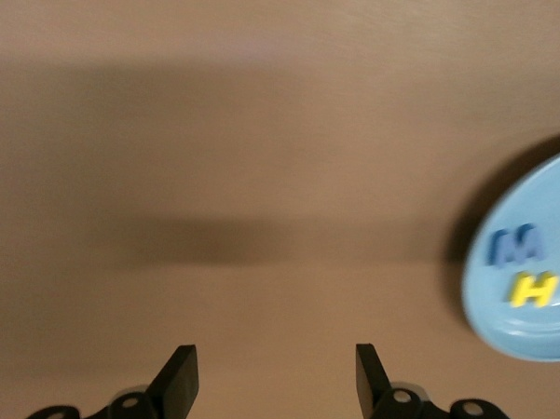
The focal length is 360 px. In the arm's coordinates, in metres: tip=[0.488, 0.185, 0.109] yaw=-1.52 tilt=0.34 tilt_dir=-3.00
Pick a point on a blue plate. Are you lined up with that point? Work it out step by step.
Blue plate: pixel (531, 263)
Where the gripper would land: (278, 239)
Error right in the image ≈ 0.201 m
Error up in the image ≈ -0.028 m
Image right, in the arm's axes = (cos(yaw), sin(yaw)) = (cos(-1.52), sin(-1.52)) = (0.051, -0.999)
Image up, in the arm's axes = (-sin(yaw), cos(yaw)) = (0.999, 0.051)
Move = error right × image right + error up × image up = 0.201 × (0.051, -0.999) + (-0.028) × (0.999, 0.051) = (-0.018, -0.202) m
New position = tip + move = (0.488, 0.185) + (-0.018, -0.202) = (0.470, -0.017) m
Length of the move = √((-0.018)² + (-0.202)²) = 0.203 m
Lined up (within 0.02 m)? 0.203 ≥ 0.02, so no
